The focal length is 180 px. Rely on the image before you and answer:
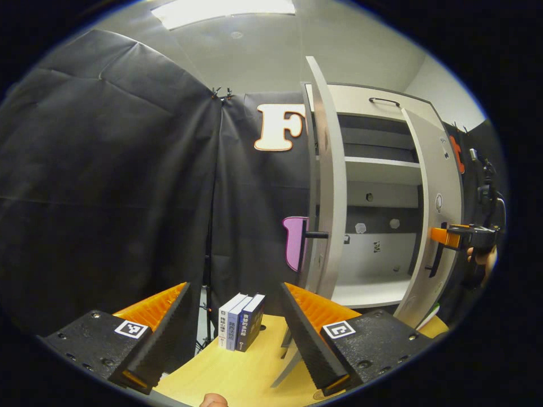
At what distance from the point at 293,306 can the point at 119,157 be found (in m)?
0.53

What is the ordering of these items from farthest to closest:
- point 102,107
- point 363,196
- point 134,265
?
point 363,196 > point 134,265 > point 102,107

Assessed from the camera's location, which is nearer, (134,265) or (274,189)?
(134,265)

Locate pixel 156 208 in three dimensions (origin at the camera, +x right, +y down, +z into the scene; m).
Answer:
(-0.367, 0.017, 0.496)

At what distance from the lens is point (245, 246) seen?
32.18 inches

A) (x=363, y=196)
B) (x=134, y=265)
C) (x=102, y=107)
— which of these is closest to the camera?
(x=102, y=107)

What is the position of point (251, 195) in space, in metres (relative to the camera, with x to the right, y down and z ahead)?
(-0.088, -0.040, 0.822)

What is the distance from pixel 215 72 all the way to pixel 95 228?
2766 millimetres

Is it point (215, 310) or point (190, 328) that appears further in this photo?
point (215, 310)

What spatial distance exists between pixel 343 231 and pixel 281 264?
2.246 feet

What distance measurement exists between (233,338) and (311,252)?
0.49 meters

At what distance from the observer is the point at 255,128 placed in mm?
824

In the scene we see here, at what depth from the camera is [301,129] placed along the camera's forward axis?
0.77 m

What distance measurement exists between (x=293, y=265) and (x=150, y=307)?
30.66 inches

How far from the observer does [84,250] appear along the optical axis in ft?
0.81

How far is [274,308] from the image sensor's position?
0.80m

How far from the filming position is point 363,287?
0.50 metres

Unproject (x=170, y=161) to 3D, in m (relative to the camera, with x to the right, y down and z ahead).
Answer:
(-0.342, -0.170, 0.537)

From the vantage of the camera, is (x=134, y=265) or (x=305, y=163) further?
(x=305, y=163)

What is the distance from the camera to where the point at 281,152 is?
79.5 centimetres

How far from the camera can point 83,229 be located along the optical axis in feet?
0.82

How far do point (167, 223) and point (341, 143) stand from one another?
59.1 cm

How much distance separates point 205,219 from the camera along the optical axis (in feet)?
2.45
